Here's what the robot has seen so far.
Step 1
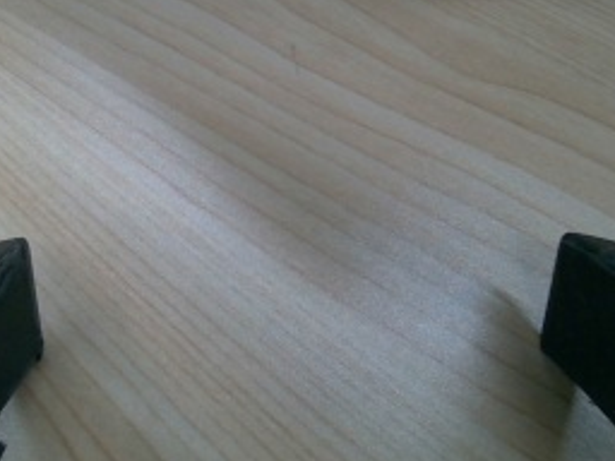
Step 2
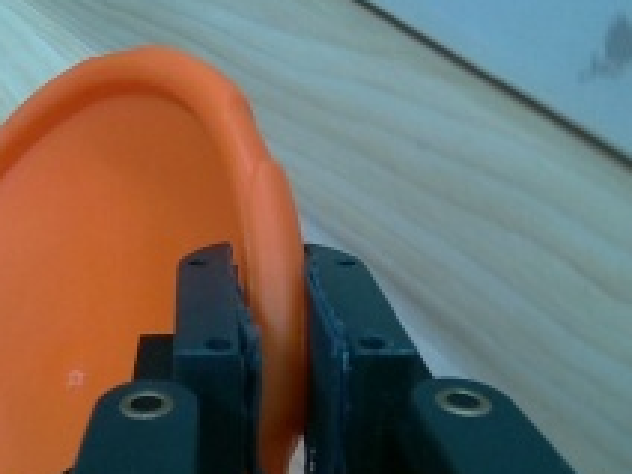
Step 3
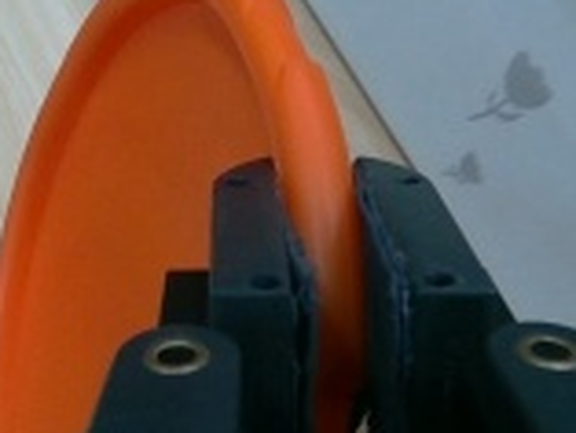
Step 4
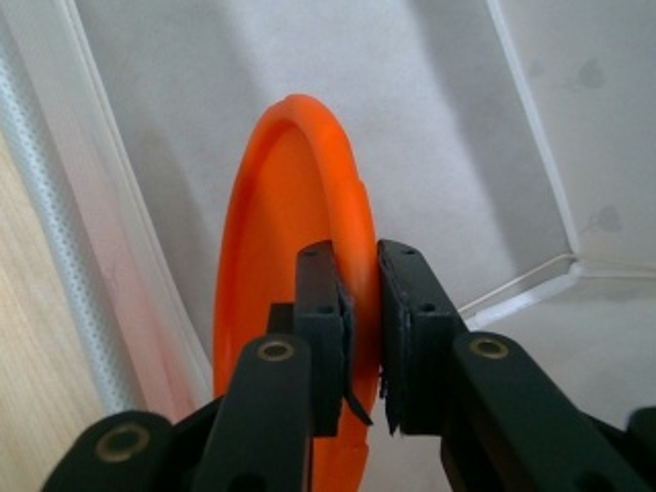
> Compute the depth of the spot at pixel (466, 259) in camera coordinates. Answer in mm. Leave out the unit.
306
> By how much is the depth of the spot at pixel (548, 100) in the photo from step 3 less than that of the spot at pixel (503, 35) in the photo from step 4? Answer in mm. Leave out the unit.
75
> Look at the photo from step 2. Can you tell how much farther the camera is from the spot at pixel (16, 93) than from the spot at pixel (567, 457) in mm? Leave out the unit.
98
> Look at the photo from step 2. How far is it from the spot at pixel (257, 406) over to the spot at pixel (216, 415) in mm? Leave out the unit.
9
